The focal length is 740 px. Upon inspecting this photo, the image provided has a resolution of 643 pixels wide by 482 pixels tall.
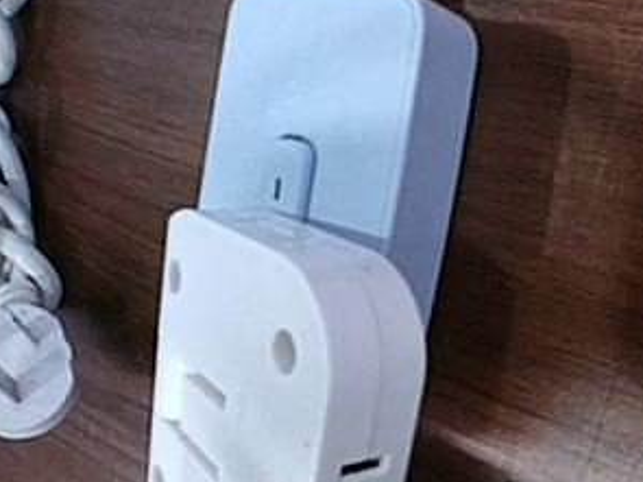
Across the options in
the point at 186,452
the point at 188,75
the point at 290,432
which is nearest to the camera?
the point at 290,432

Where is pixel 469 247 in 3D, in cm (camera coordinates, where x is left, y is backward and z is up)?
(-2.9, -14.1, -0.2)

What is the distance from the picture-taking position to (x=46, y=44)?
0.718 feet

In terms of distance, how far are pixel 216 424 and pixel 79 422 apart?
0.414 feet

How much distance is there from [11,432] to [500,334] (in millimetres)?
119

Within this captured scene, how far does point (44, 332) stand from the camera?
0.178 meters

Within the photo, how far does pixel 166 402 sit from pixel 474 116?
0.255 feet

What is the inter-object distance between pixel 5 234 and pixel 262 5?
123mm

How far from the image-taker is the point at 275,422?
0.098 metres

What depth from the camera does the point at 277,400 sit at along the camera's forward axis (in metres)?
0.097

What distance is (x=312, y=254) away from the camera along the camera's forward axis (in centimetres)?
9.8

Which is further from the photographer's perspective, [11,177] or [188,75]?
[11,177]

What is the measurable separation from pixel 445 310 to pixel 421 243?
24mm

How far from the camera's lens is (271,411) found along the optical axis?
3.86 inches

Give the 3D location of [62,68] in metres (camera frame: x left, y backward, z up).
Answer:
(0.080, -0.215, 0.052)

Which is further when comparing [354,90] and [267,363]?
[354,90]

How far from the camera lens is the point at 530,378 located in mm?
135

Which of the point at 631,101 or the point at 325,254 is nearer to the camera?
the point at 325,254

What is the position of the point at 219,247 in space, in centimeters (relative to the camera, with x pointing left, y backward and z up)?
(1.5, -11.0, -0.1)

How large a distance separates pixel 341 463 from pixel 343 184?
49 mm

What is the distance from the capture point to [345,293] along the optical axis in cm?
9.3

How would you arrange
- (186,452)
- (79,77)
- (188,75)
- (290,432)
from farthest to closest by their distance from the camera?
(79,77), (188,75), (186,452), (290,432)

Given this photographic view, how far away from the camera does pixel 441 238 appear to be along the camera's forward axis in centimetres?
13.1
